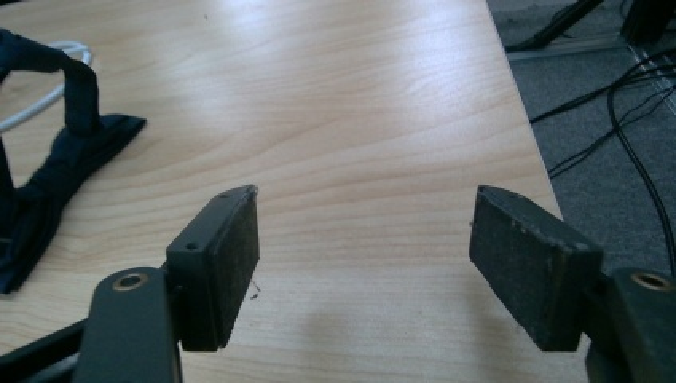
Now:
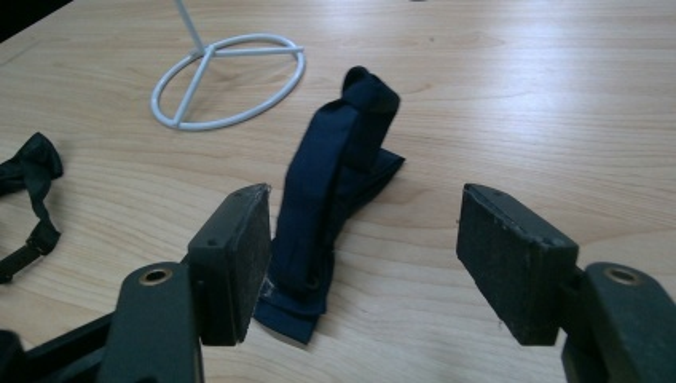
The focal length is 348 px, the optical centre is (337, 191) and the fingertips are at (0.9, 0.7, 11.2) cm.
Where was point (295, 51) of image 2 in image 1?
[82, 51]
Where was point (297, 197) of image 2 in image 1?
out of view
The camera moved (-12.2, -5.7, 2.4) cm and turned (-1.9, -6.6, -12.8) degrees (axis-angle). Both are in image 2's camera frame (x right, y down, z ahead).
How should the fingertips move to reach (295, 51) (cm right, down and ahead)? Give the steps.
Match in image 1: (82, 51)
Lens distortion: small
Without the rotation = (82, 51) rotated by (1.9, 6.6, 12.8) degrees = (171, 1)
Disparity in x = 171 − 295 = -124 px
Pixels from centre = 171 − 337 = -166 px
Depth = (focal length × move right − pixels from centre × move ahead) ÷ disparity = (348 × (-12.2) − (-166) × 2.4) ÷ (-124) = (-4245.6 − (-398.4)) ÷ (-124) = -3847.2 ÷ (-124) = 31.0 cm
Right of the camera = (x − centre x) × depth ÷ focal length = (295 − 337) × 31.0 ÷ 348 = -3.7 cm
Down from the camera = (y − centre y) × depth ÷ focal length = (51 − 191) × 31.0 ÷ 348 = -12.5 cm
From the fingertips = (right, down, depth) − fingertips = (-3.7, -12.5, 31.0) − (0.9, 0.7, 11.2) = (-4.6, -13.2, 19.8) cm
Between the fingers? no
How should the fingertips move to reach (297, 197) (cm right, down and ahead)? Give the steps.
Match in image 1: out of view, so can't triangulate
Depth ≈ 13.6 cm
Right of the camera = (x − centre x) × depth ÷ focal length = (297 − 337) × 13.6 ÷ 348 = -1.6 cm
Down from the camera = (y − centre y) × depth ÷ focal length = (197 − 191) × 13.6 ÷ 348 = 0.2 cm
From the fingertips = (right, down, depth) − fingertips = (-1.6, 0.2, 13.6) − (0.9, 0.7, 11.2) = (-2.5, -0.5, 2.4) cm
Between the fingers? no
